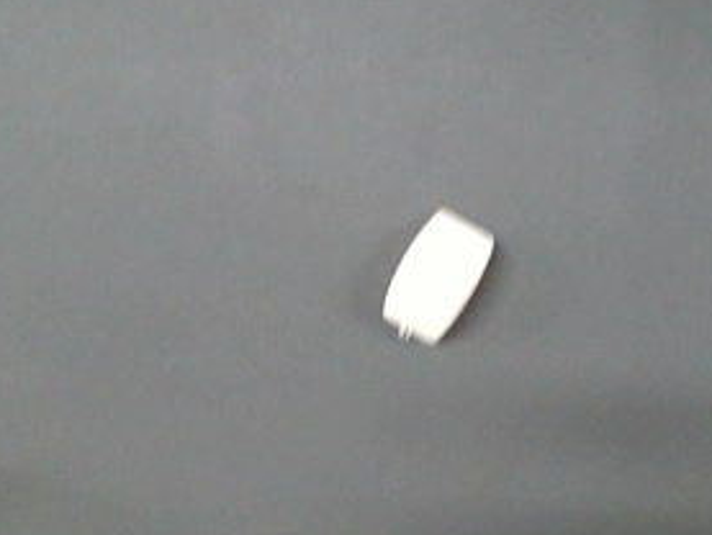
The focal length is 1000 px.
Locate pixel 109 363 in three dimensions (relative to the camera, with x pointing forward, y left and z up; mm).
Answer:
(555, 136, -54)

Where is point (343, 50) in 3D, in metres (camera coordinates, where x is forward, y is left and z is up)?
(0.521, 0.006, 0.111)

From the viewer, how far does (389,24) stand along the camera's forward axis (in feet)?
1.695

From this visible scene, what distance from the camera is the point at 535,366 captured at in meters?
0.524

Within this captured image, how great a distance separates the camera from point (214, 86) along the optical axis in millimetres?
532

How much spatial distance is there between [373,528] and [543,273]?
168mm

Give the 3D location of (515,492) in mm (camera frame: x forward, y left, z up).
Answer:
(532, -87, -122)

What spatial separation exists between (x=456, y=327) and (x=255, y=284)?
110 mm

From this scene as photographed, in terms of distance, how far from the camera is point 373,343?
534mm

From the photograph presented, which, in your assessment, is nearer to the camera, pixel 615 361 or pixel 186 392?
pixel 615 361

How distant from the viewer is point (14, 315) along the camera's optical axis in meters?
0.560

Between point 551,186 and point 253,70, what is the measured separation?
0.166m

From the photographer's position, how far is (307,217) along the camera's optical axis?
0.533 meters

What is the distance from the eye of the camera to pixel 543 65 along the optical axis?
1.667 feet

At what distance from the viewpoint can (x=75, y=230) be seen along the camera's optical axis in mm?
550

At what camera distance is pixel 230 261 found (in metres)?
0.540

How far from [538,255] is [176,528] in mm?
253

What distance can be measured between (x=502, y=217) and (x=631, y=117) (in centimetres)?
8.2

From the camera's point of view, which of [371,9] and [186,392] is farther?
[186,392]

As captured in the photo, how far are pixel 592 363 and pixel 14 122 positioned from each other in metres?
0.335
